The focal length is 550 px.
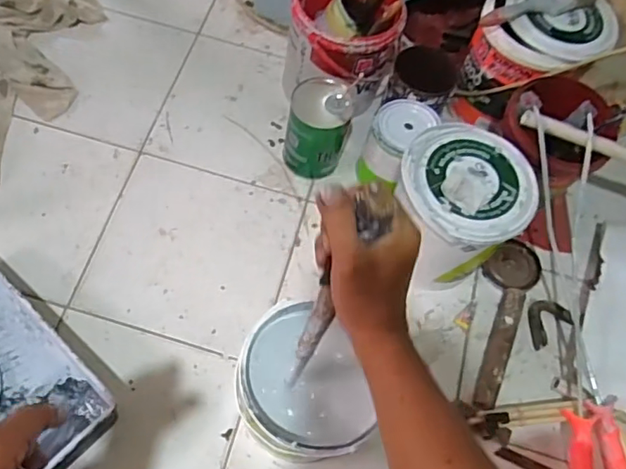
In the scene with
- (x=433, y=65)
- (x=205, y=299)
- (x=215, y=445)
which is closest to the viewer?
(x=215, y=445)

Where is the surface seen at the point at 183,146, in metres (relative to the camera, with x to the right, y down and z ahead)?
(-0.235, -0.158, 0.985)

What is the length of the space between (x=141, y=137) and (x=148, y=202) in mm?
135

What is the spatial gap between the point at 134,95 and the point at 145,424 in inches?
23.61

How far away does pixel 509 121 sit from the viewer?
2.917ft

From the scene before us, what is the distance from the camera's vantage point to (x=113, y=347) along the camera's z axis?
2.619 feet

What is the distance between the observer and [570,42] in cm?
89.9

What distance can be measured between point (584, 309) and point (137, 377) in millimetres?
695

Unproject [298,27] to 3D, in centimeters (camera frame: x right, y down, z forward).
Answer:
(-2.6, -33.4, 91.4)

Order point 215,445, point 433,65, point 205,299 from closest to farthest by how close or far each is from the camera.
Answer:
1. point 215,445
2. point 205,299
3. point 433,65

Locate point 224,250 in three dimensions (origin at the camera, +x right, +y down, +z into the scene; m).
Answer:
(-0.147, 0.027, 0.892)

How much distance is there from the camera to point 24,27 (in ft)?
3.46

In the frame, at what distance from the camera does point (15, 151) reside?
93.9 cm

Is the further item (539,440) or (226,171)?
(226,171)

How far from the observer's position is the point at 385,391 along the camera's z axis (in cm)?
38.7

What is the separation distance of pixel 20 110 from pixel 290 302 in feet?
2.21

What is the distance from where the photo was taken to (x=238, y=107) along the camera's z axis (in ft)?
3.41

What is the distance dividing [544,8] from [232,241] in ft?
2.01

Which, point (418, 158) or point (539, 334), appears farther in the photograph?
point (539, 334)

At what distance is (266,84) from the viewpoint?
1070 mm

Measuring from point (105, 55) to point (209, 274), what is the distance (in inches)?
20.06

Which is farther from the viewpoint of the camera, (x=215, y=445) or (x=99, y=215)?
(x=99, y=215)

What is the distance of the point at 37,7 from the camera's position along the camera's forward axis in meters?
1.07
